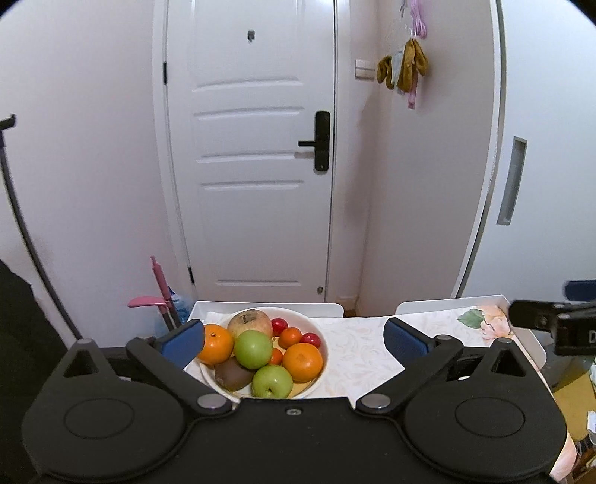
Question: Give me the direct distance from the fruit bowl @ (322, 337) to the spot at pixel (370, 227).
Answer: 0.975m.

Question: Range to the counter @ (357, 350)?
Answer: 0.440m.

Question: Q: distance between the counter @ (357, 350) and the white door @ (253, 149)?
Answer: 1.008m.

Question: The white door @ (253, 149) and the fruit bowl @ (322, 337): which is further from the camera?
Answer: The white door.

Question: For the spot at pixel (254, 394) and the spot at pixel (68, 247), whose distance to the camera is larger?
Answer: The spot at pixel (68, 247).

